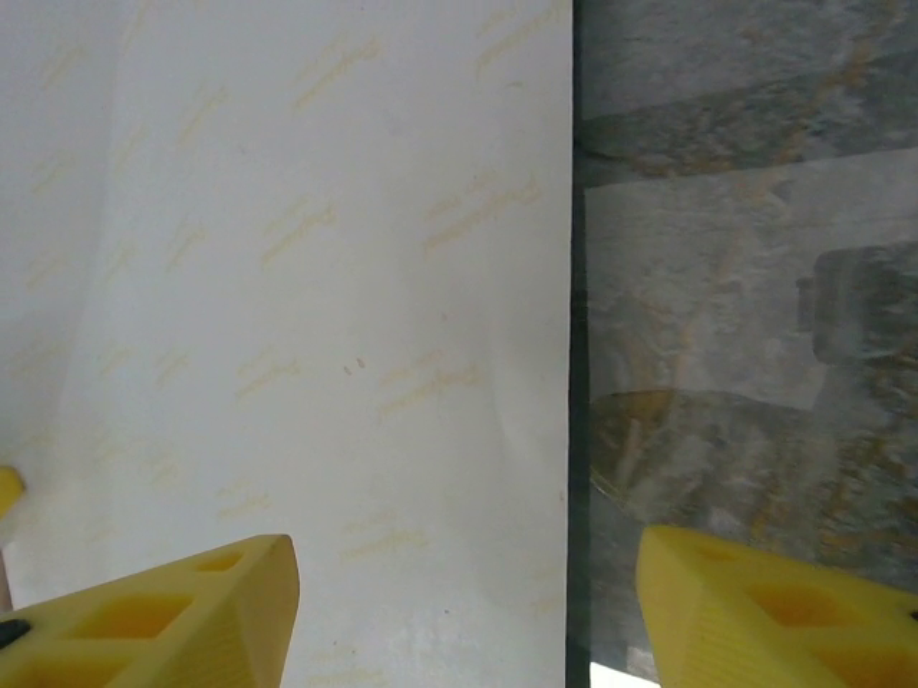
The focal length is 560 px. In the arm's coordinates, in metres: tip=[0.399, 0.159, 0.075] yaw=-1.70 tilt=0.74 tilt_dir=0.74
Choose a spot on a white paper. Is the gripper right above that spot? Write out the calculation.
White paper: pixel (317, 287)
Going straight down, the gripper lands at: (598, 484)
Gap right in the image: about -0.096 m
Gap up in the image: about 0.057 m
Image right, in the arm's axes = (cos(yaw), sin(yaw)) = (cos(-1.70), sin(-1.70)) = (-0.129, -0.992)
Image up, in the arm's axes = (-sin(yaw), cos(yaw)) = (0.992, -0.129)
Move = gap right * image right + gap up * image up = -0.096 * (-0.129, -0.992) + 0.057 * (0.992, -0.129) = (0.069, 0.088) m
Goal = tip + move = (0.399, 0.159) + (0.069, 0.088) = (0.468, 0.247) m
Length of the move = sqrt(0.069^2 + 0.088^2) = 0.112 m
Lined up (within 0.02 m)? 0.112 >= 0.02, so no
